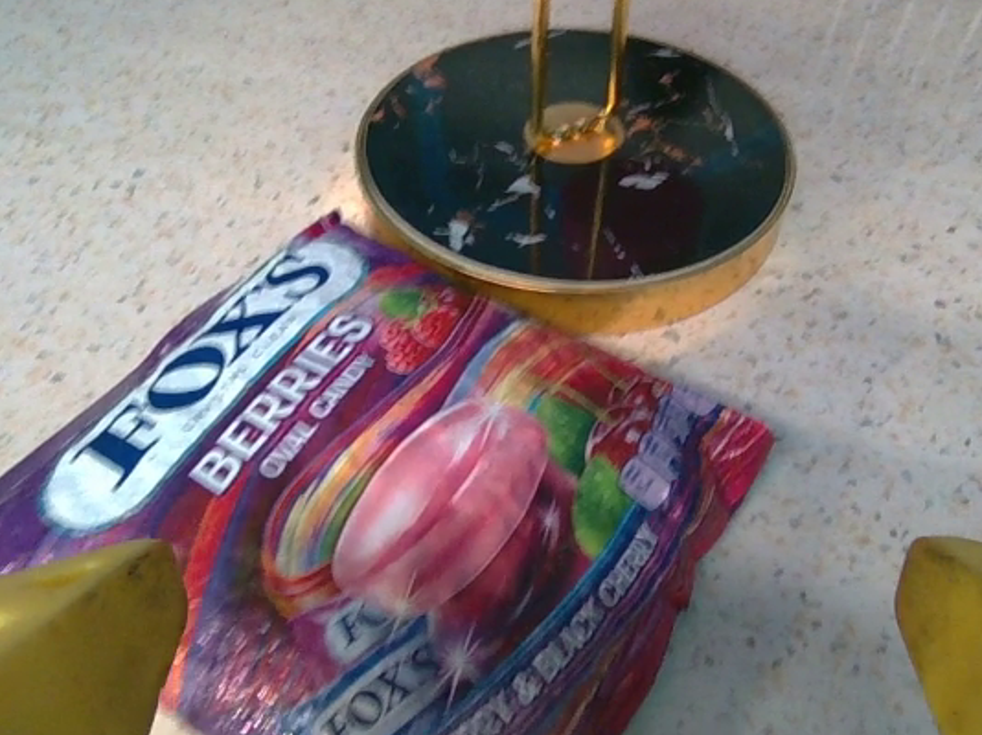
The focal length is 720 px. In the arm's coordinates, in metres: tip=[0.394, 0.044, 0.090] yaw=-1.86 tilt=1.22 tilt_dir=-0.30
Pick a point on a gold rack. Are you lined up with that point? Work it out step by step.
Gold rack: at (673, 177)
Spot straight below the gripper: (530, 695)
Offset right in the picture ≈ 0.049 m
Offset up in the picture ≈ 0.159 m
Picture right, in the arm's axes = (cos(yaw), sin(yaw)) = (cos(-1.86), sin(-1.86)) = (-0.285, -0.958)
Picture up, in the arm's axes = (-sin(yaw), cos(yaw)) = (0.958, -0.285)
Move = offset right × picture right + offset up × picture up = 0.049 × (-0.285, -0.958) + 0.159 × (0.958, -0.285) = (0.138, -0.092) m
Target = tip + move = (0.394, 0.044) + (0.138, -0.092) = (0.532, -0.048) m
Length of the move = √(0.138² + (-0.092)²) = 0.166 m
Lined up (within 0.02 m)? 0.166 ≥ 0.02, so no
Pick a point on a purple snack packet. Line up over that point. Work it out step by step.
Purple snack packet: at (399, 489)
Spot straight below the gripper: (530, 695)
Offset right in the picture ≈ -0.027 m
Offset up in the picture ≈ 0.039 m
Picture right, in the arm's axes = (cos(yaw), sin(yaw)) = (cos(-1.86), sin(-1.86)) = (-0.285, -0.958)
Picture up, in the arm's axes = (-sin(yaw), cos(yaw)) = (0.958, -0.285)
Move = offset right × picture right + offset up × picture up = -0.027 × (-0.285, -0.958) + 0.039 × (0.958, -0.285) = (0.045, 0.015) m
Target = tip + move = (0.394, 0.044) + (0.045, 0.015) = (0.439, 0.059) m
Length of the move = √(0.045² + 0.015²) = 0.047 m
Lined up before moving (within 0.02 m)? 0.047 ≥ 0.02, so no
